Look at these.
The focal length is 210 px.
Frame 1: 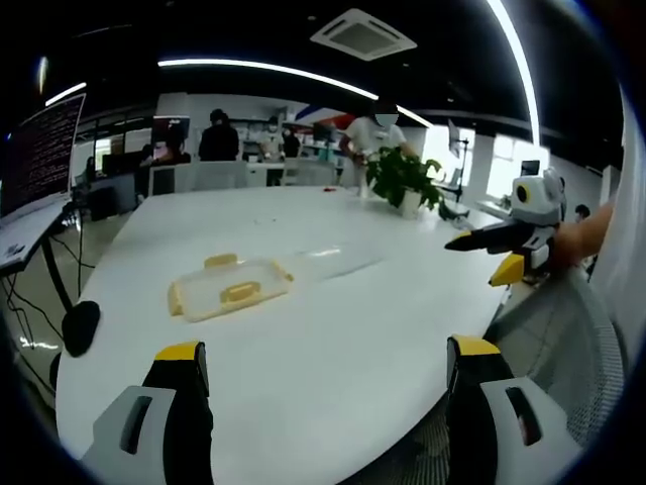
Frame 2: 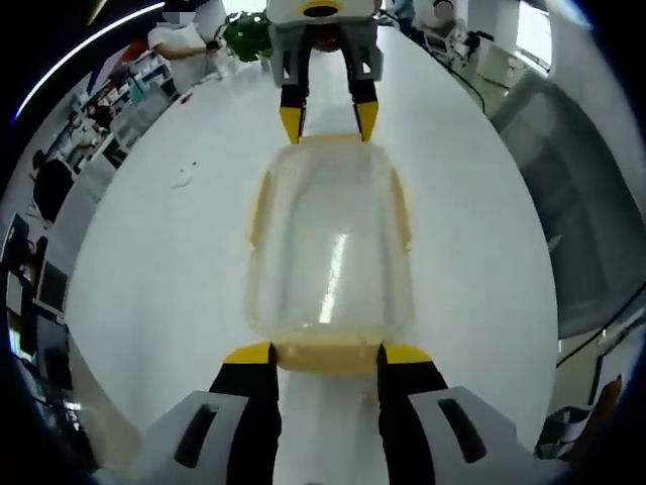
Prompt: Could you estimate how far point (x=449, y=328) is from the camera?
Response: 16.3 cm

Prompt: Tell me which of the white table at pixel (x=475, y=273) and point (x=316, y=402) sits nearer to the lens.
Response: point (x=316, y=402)

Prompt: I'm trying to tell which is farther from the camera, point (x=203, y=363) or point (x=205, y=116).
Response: point (x=205, y=116)

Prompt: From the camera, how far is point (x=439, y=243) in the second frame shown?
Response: 20.1 cm

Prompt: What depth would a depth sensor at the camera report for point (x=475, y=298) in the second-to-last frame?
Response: 33.9 cm

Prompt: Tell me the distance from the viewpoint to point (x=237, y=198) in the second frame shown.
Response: 26.7 cm

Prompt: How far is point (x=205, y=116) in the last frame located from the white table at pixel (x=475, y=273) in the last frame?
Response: 67.5 cm

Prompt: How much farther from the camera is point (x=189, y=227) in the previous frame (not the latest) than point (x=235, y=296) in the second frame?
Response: 29.0 cm

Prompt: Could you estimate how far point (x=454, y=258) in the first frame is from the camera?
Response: 51.8 cm

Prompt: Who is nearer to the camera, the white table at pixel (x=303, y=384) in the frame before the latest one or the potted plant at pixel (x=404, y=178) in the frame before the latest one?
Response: the white table

